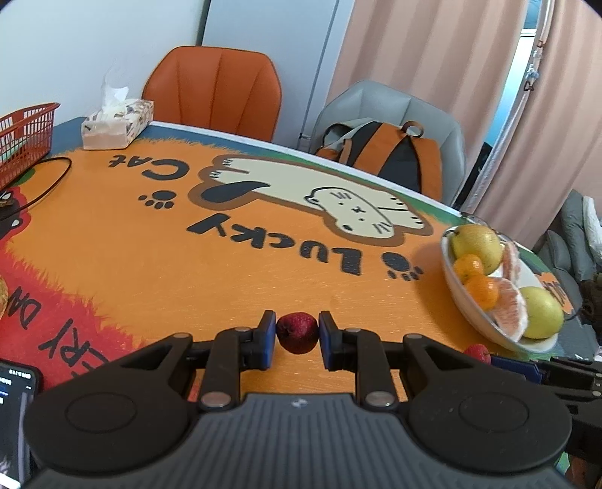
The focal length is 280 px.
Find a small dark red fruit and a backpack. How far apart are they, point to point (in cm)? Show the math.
Small dark red fruit: at (297, 333), depth: about 13.4 cm
Backpack: at (383, 150), depth: about 68.4 cm
Gap in the image plane: about 38.0 cm
Depth gap = 68.4 - 13.4 = 55.0 cm
Total distance = sqrt(gap in the image plane^2 + depth gap^2) = sqrt(38.0^2 + 55.0^2) = 66.9 cm
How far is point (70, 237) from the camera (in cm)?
21.0
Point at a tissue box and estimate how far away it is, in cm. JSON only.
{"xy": [107, 129], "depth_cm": 32.8}
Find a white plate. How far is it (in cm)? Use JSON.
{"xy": [473, 313], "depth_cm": 22.5}
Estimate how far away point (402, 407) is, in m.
0.058
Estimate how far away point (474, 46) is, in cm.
95.3
